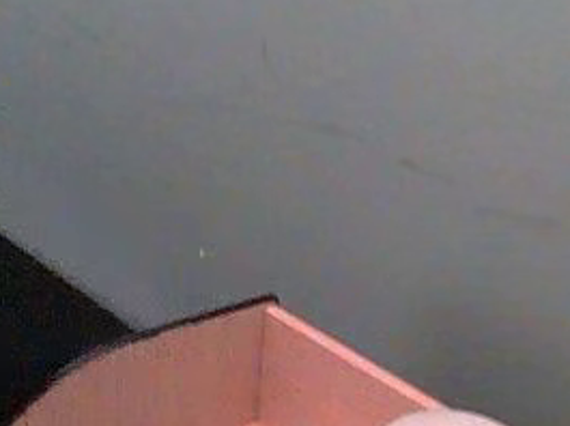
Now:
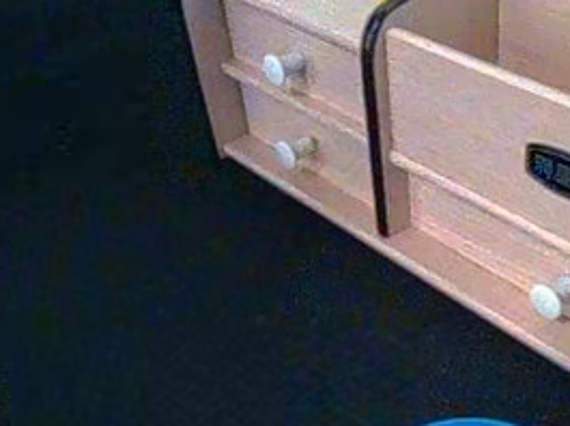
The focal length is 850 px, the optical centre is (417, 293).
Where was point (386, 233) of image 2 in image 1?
out of view
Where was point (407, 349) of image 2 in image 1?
out of view
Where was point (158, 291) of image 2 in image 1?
out of view
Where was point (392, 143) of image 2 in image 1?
out of view
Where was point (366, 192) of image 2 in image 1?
out of view
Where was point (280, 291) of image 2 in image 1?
out of view
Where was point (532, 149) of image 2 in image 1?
out of view
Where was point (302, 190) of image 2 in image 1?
out of view
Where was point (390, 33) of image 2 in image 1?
out of view
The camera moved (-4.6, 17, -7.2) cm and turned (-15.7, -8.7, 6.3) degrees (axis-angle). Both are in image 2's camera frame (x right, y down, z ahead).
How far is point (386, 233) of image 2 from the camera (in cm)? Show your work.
In image 1: out of view, so can't triangulate
Depth by eye: about 32.8 cm
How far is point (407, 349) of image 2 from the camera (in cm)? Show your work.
In image 1: out of view, so can't triangulate
Depth by eye: about 29.2 cm
